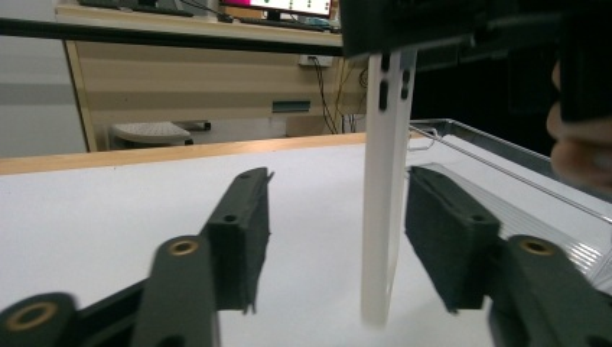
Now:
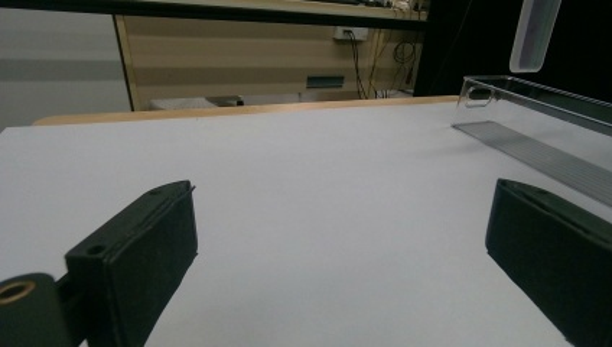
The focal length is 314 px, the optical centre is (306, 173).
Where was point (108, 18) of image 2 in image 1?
[58, 42]
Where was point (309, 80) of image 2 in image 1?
[275, 104]
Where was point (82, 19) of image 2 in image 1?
[27, 41]
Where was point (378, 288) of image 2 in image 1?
out of view
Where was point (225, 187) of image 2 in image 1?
[118, 262]
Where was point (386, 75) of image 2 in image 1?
[352, 100]
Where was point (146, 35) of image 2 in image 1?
[100, 59]
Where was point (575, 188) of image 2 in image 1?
hidden
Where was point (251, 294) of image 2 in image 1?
out of view
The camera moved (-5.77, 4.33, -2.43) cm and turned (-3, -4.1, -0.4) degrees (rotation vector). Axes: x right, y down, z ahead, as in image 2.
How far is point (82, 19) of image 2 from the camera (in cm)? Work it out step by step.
Match in image 1: (27, 41)
Lens distortion: small
Without the rotation = (27, 41) rotated by (3, 4.1, 0.4) degrees = (60, 28)
Parallax in x = 60 - 82 = -22 px
Pixels from centre = 60 - 306 = -246 px
Depth = (focal length × move right - pixels from centre × move ahead) / parallax = (314 × (-5.77) - (-246) × (-2.43)) / (-22) = (-1811.78 - 597.78) / (-22) = -2409.56 / (-22) = 109.5 cm
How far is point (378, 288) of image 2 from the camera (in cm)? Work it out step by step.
Match in image 1: out of view, so can't triangulate
Depth ≈ 19.6 cm
